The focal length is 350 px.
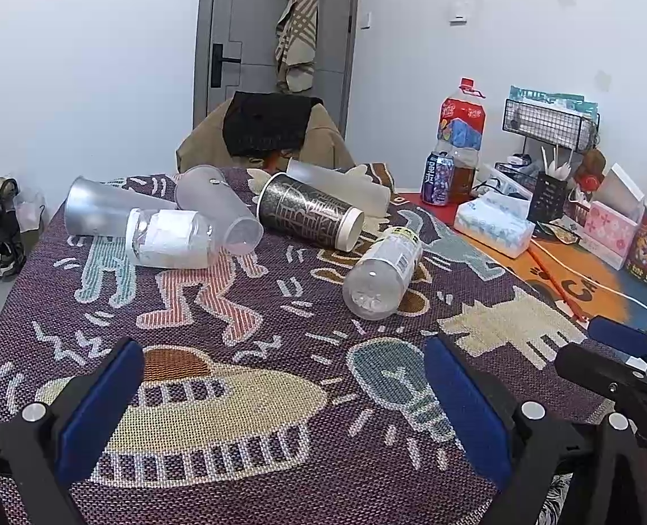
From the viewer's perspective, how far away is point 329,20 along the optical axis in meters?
1.658

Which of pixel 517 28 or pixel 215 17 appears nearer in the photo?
pixel 517 28

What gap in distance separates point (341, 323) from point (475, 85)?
3.906 ft

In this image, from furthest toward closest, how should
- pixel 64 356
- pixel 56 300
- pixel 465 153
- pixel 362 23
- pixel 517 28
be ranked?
pixel 362 23, pixel 517 28, pixel 465 153, pixel 56 300, pixel 64 356

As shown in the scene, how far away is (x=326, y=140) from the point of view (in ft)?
3.451

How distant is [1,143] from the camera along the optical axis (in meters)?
1.178

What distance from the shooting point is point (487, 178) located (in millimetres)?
912

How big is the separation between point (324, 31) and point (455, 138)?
4.678 ft

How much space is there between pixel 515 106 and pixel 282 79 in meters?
1.252

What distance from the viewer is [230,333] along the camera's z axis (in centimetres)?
32.0

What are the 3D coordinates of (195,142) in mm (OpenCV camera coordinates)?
(-437, -412, 1101)

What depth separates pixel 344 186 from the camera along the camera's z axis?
61.6cm

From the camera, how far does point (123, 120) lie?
4.870ft

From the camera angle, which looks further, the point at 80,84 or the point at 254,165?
the point at 80,84

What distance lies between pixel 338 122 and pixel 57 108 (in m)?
1.621

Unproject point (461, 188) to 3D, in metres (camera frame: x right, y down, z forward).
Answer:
(0.326, -0.168, 0.763)

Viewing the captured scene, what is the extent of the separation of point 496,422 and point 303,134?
1.118m

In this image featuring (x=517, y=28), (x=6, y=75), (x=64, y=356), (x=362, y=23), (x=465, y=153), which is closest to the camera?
(x=64, y=356)

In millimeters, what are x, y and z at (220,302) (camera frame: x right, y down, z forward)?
(-109, 43, 361)

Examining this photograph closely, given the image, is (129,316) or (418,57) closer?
(129,316)

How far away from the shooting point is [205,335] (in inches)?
12.17

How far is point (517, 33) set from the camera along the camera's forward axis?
0.874m

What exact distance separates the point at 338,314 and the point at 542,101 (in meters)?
0.908
